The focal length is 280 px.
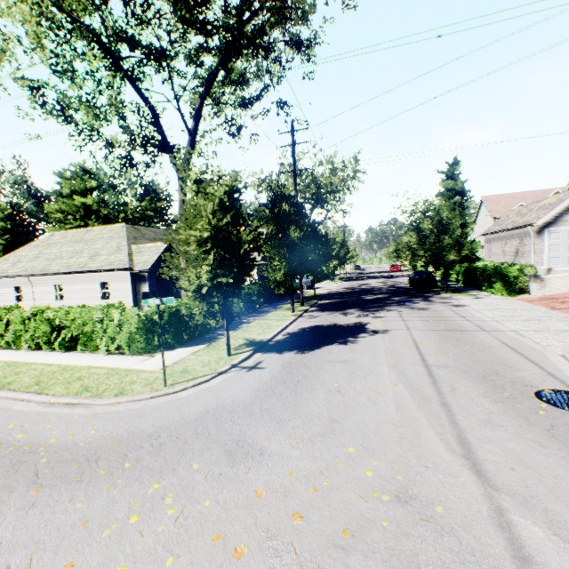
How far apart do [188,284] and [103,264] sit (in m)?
18.3

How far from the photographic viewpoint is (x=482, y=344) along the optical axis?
9352 mm

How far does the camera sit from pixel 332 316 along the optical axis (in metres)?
15.8

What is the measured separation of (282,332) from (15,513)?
981 centimetres

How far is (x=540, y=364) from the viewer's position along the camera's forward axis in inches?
293

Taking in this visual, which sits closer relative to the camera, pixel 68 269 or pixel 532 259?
pixel 532 259

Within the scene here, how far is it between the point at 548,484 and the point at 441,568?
2.07 metres

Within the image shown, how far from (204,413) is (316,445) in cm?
254

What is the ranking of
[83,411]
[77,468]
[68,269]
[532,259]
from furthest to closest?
[68,269], [532,259], [83,411], [77,468]

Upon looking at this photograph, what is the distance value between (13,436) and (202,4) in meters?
19.6

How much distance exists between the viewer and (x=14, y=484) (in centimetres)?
425

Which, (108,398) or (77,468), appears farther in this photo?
(108,398)

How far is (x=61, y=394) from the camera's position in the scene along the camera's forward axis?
7.20 m

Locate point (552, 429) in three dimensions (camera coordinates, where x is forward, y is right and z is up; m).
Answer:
(4.75, 4.48, -2.43)

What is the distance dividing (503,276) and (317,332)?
46.4 feet

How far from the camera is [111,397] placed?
6820 millimetres

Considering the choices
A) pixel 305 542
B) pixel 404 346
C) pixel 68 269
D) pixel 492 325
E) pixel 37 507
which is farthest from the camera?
pixel 68 269

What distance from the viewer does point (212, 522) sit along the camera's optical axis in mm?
3406

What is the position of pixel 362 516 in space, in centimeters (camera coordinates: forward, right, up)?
(337, 92, -275)

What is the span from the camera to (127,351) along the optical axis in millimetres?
10156

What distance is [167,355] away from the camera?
32.9ft

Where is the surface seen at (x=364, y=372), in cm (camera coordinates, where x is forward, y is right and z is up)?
(763, 216, -237)

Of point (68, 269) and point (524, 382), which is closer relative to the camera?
point (524, 382)
